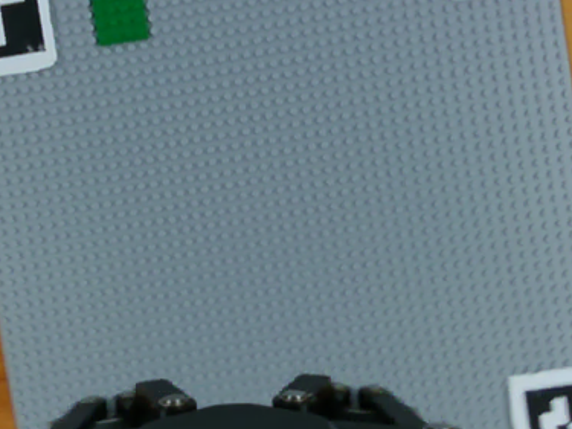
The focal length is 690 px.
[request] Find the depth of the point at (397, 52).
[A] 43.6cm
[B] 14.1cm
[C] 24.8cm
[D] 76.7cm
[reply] [A]
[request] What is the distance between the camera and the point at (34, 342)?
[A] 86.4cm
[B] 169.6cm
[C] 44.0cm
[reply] [C]
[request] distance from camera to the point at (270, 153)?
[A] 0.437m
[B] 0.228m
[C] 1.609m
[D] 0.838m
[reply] [A]
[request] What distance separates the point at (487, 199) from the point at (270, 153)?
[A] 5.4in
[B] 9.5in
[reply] [A]
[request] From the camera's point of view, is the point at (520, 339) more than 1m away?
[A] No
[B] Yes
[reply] [A]
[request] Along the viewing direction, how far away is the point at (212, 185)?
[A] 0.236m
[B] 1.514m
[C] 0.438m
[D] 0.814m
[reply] [C]
